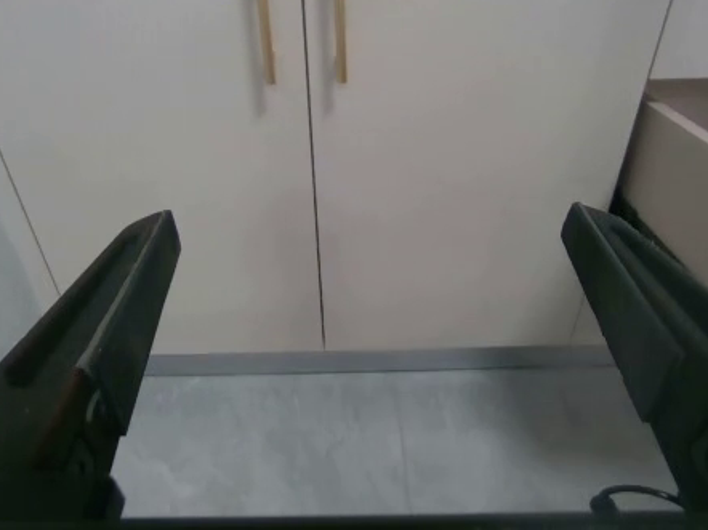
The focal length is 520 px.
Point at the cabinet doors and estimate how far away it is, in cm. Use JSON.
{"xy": [305, 130], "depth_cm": 61.3}
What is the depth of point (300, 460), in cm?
80.0
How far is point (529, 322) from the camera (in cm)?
79.1
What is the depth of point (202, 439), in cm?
83.1
